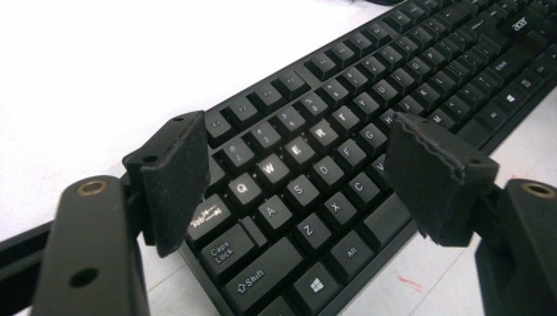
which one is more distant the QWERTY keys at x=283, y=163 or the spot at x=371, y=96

the spot at x=371, y=96

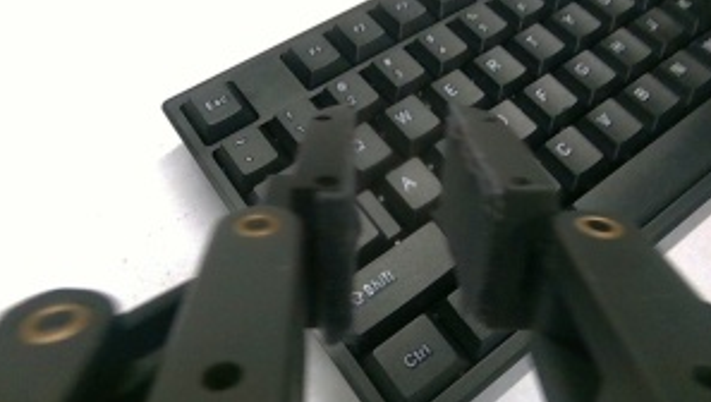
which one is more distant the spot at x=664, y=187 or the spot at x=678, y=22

the spot at x=678, y=22

